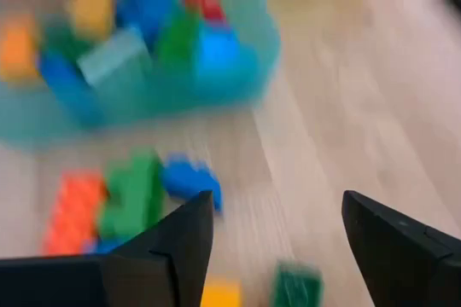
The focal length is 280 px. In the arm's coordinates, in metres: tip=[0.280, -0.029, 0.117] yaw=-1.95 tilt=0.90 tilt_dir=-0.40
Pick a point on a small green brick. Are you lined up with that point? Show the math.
Small green brick: pixel (298, 284)
Going straight down, the gripper lands at: (266, 259)
Offset right in the picture ≈ 0.019 m
Offset up in the picture ≈ -0.020 m
Picture right, in the arm's axes = (cos(yaw), sin(yaw)) = (cos(-1.95), sin(-1.95)) = (-0.370, -0.929)
Picture up, in the arm's axes = (-sin(yaw), cos(yaw)) = (0.929, -0.370)
Move = offset right × picture right + offset up × picture up = 0.019 × (-0.370, -0.929) + (-0.020) × (0.929, -0.370) = (-0.026, -0.010) m
Target = tip + move = (0.280, -0.029) + (-0.026, -0.010) = (0.254, -0.039) m
Distance to move = √((-0.026)² + (-0.010)²) = 0.028 m
Lined up (within 0.02 m)? 0.028 ≥ 0.02, so no
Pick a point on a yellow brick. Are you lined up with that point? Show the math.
Yellow brick: pixel (222, 291)
Going straight down, the gripper lands at: (266, 259)
Offset right in the picture ≈ -0.029 m
Offset up in the picture ≈ -0.024 m
Picture right, in the arm's axes = (cos(yaw), sin(yaw)) = (cos(-1.95), sin(-1.95)) = (-0.370, -0.929)
Picture up, in the arm's axes = (-sin(yaw), cos(yaw)) = (0.929, -0.370)
Move = offset right × picture right + offset up × picture up = -0.029 × (-0.370, -0.929) + (-0.024) × (0.929, -0.370) = (-0.012, 0.036) m
Target = tip + move = (0.280, -0.029) + (-0.012, 0.036) = (0.268, 0.007) m
Distance to move = √((-0.012)² + 0.036²) = 0.038 m
Lined up (within 0.02 m)? 0.038 ≥ 0.02, so no
